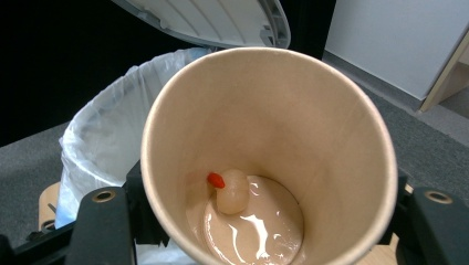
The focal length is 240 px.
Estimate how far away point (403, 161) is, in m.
1.16
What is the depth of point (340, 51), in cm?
167.8
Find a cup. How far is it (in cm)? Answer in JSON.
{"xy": [259, 113], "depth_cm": 12.5}
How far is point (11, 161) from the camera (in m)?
1.33
